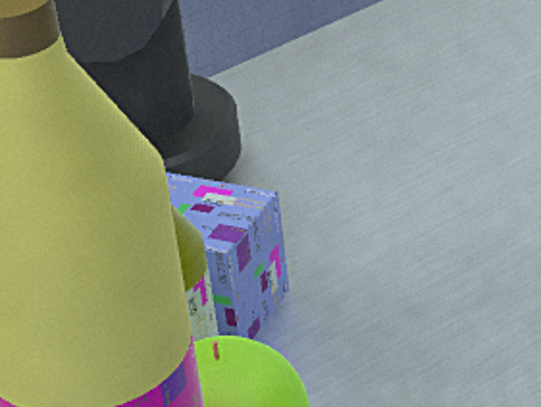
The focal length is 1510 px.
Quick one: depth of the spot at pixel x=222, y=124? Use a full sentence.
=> From the viewpoint of this photo, the spot at pixel x=222, y=124 is 99.5 centimetres away.
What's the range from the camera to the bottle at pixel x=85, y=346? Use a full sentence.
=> Along the camera's viewing axis, the bottle at pixel x=85, y=346 is 56.5 centimetres out.
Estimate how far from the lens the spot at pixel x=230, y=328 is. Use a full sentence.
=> The spot at pixel x=230, y=328 has a depth from the camera of 84.0 centimetres.
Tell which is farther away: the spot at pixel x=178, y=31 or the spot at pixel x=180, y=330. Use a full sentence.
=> Out of the spot at pixel x=178, y=31 and the spot at pixel x=180, y=330, the one further from the camera is the spot at pixel x=178, y=31.
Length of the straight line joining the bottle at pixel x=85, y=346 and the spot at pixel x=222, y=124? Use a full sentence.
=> Going straight from the bottle at pixel x=85, y=346 to the spot at pixel x=222, y=124 covers 44.4 centimetres.
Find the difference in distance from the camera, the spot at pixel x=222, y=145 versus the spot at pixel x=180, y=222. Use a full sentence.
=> From the viewpoint, the spot at pixel x=222, y=145 is farther than the spot at pixel x=180, y=222 by approximately 21.9 centimetres.
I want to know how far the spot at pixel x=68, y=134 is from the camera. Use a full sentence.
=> Relative to the camera, the spot at pixel x=68, y=134 sits at a depth of 53.9 centimetres.
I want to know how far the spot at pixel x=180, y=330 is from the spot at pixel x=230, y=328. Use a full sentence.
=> The estimated distance from the spot at pixel x=230, y=328 to the spot at pixel x=180, y=330 is 24.4 centimetres.
